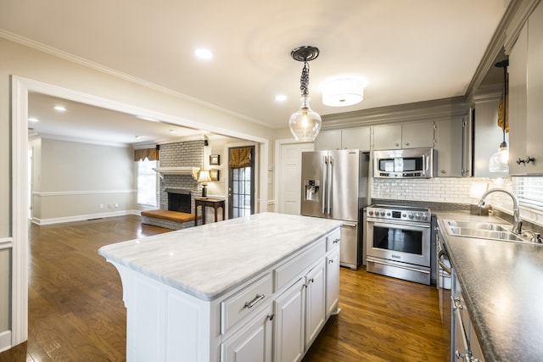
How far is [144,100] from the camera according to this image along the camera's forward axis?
110 inches

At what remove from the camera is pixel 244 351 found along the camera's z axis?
1159 mm

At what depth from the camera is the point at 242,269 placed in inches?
46.3

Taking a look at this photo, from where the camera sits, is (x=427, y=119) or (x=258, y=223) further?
(x=427, y=119)

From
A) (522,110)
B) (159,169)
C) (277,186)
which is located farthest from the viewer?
(159,169)

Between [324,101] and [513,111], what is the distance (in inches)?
62.9

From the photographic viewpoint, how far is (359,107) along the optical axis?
12.0 feet

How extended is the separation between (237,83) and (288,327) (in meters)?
2.47

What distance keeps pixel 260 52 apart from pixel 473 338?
88.7 inches

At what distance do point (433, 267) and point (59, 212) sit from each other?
881cm

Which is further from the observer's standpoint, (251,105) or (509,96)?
(251,105)

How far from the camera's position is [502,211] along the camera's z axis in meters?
2.64

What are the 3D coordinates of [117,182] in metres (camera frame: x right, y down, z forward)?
(-5.18, 0.06, 7.95)

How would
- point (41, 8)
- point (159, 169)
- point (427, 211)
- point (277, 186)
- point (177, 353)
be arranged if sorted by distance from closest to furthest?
1. point (177, 353)
2. point (41, 8)
3. point (427, 211)
4. point (277, 186)
5. point (159, 169)

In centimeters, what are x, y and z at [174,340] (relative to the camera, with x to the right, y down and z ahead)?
(-46, 76, 112)

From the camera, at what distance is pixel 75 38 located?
1914 mm

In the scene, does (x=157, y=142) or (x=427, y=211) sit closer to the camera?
(x=427, y=211)

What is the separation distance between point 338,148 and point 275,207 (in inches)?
71.7

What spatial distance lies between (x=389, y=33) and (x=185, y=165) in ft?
19.3

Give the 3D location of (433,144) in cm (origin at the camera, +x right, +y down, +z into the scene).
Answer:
(228, -51, 331)

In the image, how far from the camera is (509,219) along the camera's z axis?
8.07 ft

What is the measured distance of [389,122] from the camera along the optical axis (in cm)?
362

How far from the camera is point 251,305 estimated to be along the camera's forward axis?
3.87 ft
